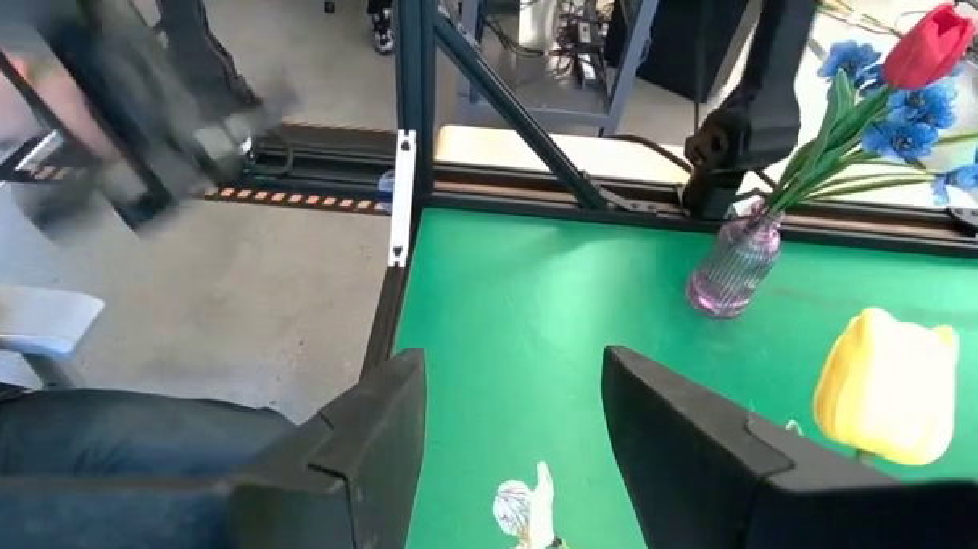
- Is the red tulip sitting left or right of the fingertips?
= right
- How much up or down, in end-effector terms, separates the jaws' aim from the red tulip? I need it in m.
= 0.076 up
- What's the remaining forward stroke to the red tulip? I need it in m.
= 0.239
